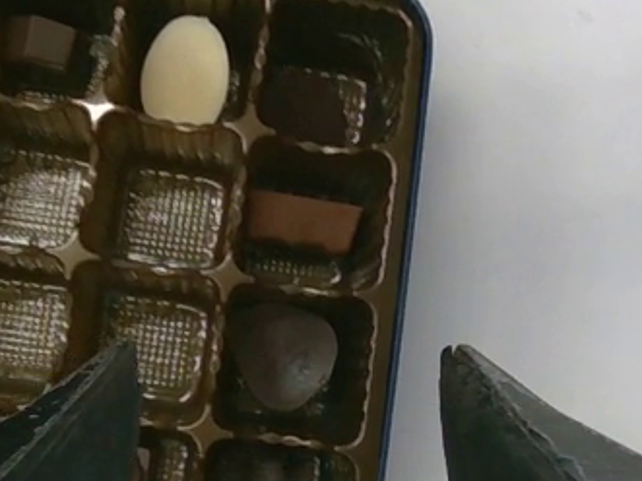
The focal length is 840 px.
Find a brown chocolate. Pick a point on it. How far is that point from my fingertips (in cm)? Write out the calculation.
Where the fingertips would meet: pixel (287, 361), depth ≈ 15.0 cm
Brown chocolate: pixel (41, 39), depth ≈ 25.8 cm
Forward = object depth − fingertip depth = 25.8 − 15.0 = 10.8 cm
Right of the fingertips ≈ -7.7 cm
Down from the fingertips ≈ -8.7 cm
Straight-line distance = √(forward² + right² + down²) = √(10.8² + (-7.7)² + (-8.7)²) = 15.9 cm
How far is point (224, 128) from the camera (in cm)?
23.6
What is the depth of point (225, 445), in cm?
23.0
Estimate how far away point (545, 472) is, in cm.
8.7
